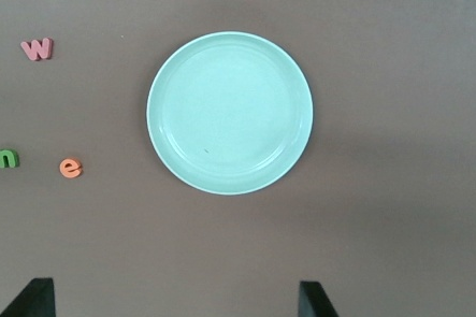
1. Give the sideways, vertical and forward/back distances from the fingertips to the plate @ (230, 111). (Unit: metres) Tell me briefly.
It needs 0.042 meters to the right, 0.053 meters up and 0.360 meters forward.
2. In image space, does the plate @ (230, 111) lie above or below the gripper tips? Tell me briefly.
In the shot, the plate @ (230, 111) is above the gripper tips.
